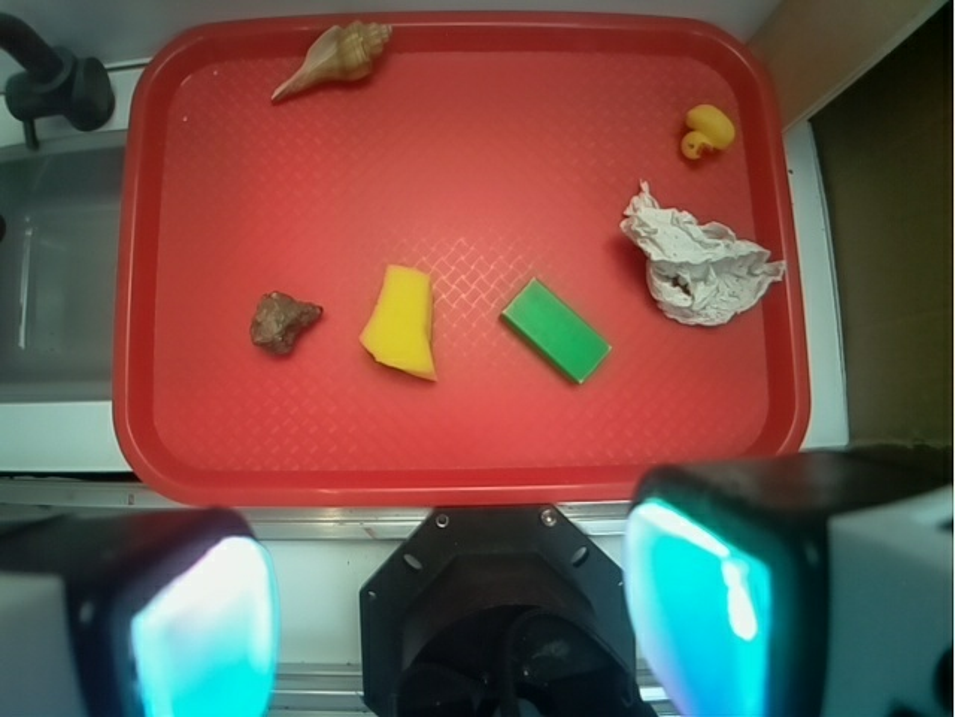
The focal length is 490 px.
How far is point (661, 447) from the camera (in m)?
0.288
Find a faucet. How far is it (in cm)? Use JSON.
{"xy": [52, 82], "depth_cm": 27.3}
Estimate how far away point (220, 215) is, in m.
0.298
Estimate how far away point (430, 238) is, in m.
0.297
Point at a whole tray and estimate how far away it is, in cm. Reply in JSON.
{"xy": [449, 450], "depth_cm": 28.7}
